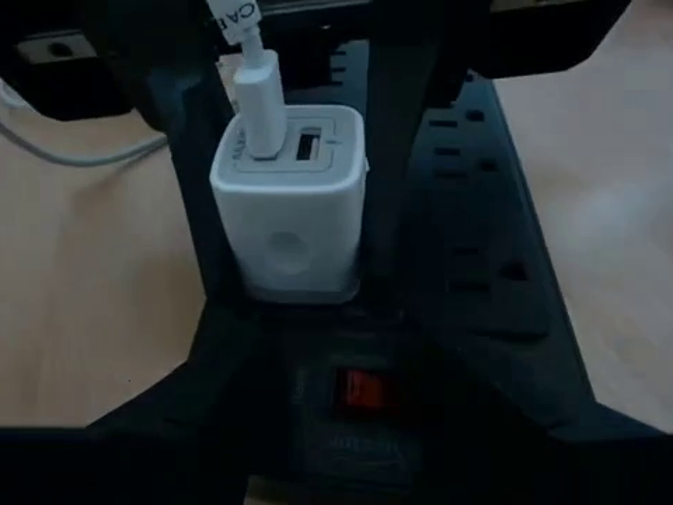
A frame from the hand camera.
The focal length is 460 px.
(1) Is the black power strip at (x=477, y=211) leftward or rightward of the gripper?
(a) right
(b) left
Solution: (a)
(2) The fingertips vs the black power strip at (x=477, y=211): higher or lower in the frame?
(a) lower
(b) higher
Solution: (a)
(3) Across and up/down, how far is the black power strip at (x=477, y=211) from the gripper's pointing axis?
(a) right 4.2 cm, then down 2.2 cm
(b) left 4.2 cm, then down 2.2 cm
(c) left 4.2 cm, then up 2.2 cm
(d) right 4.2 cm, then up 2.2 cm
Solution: (d)
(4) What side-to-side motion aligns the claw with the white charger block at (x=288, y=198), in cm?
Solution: Left 1.1 cm
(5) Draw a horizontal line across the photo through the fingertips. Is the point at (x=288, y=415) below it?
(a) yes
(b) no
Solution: (a)
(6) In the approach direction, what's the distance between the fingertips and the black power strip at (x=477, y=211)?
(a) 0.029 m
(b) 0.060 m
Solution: (a)
